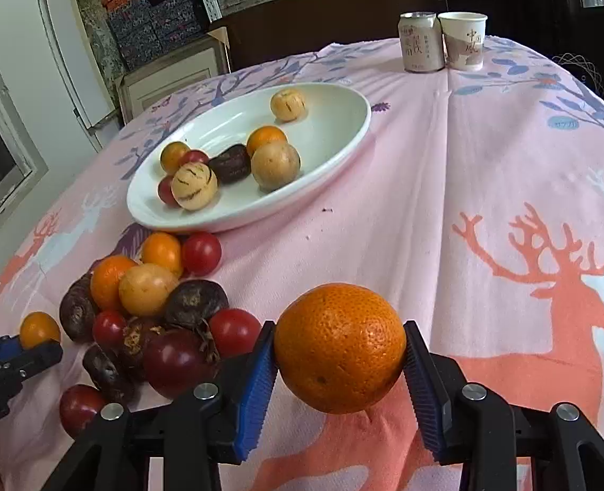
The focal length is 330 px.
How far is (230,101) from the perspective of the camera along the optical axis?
398 millimetres

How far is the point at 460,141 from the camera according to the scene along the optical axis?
0.836ft

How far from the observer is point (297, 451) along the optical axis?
0.417ft

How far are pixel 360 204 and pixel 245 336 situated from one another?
0.420 feet

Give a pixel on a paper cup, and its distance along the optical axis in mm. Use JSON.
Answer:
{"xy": [465, 39], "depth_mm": 347}

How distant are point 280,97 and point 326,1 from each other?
975 millimetres

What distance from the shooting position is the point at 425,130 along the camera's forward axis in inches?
11.26

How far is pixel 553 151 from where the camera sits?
0.674 ft

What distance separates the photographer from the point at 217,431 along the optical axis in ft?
0.23

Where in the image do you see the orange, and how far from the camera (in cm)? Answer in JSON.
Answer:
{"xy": [339, 346], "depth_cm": 9.5}

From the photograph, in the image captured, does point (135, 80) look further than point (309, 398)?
Yes

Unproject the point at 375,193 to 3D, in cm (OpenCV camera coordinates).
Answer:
(5.5, -3.9, 24.0)

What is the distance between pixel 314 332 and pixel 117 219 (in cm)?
34.3

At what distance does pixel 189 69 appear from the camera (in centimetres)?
121.1

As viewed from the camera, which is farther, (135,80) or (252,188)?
(135,80)

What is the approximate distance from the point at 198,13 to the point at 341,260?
4.916 ft

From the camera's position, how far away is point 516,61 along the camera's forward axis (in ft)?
1.18

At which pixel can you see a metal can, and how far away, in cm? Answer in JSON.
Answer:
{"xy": [419, 40], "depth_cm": 37.7}

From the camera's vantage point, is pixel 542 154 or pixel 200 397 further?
pixel 542 154

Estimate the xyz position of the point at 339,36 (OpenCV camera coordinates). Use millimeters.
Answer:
(121, -793, 1058)
